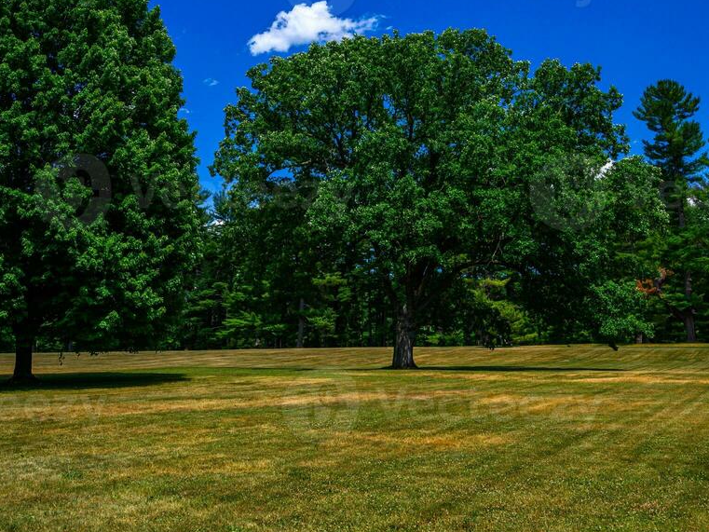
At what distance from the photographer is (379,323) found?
67.0 m

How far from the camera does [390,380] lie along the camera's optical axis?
76.6 ft

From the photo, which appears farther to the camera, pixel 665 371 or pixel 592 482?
pixel 665 371

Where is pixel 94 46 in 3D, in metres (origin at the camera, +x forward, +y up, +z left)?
(21.25, 6.65, 7.81)

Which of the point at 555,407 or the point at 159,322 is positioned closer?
the point at 555,407

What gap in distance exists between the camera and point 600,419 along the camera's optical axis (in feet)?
44.2

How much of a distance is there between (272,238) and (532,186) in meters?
11.1

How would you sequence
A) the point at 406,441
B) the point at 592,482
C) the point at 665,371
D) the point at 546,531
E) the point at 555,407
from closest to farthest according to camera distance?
1. the point at 546,531
2. the point at 592,482
3. the point at 406,441
4. the point at 555,407
5. the point at 665,371

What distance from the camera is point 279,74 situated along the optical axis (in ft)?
101

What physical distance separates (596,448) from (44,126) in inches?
657

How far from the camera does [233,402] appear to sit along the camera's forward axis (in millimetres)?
17130

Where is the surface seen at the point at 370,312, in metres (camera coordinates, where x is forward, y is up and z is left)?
(38.42, -2.47, -0.91)

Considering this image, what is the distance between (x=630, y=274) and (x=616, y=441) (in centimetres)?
2488

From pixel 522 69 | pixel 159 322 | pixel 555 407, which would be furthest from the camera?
pixel 522 69

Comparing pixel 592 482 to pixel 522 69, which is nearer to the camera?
pixel 592 482

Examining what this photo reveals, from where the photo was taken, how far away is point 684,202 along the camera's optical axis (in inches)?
2289

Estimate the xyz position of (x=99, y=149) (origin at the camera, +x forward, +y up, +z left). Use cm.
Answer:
(2102, 347, 751)

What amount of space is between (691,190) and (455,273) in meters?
33.2

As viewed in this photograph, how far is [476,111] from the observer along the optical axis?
27431mm

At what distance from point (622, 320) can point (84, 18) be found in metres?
22.6

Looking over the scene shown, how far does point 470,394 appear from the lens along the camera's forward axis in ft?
59.5

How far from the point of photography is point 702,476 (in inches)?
337

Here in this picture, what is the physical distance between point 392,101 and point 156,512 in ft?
79.4
